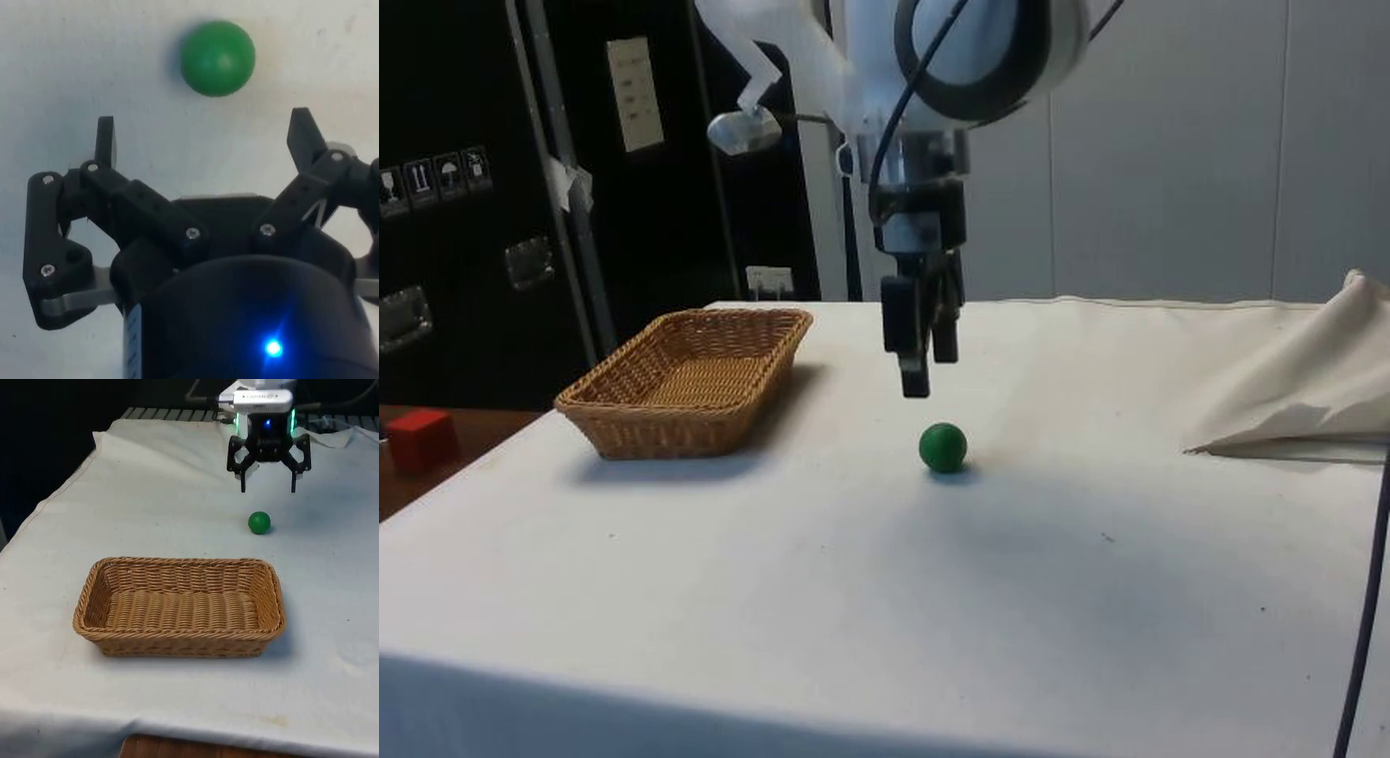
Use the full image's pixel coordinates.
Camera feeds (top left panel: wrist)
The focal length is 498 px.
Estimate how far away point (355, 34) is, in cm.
30.4
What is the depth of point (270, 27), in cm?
30.3
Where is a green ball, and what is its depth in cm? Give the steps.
Location: (219, 57)
Edges: (179, 58), (255, 58)
Span in pixels = 255 - 179 = 76 px
True span ≈ 4.3 cm
Depth = focal length · true span / span in pixels = 498 · 4.3 / 76 = 28.2 cm
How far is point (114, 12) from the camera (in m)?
0.302
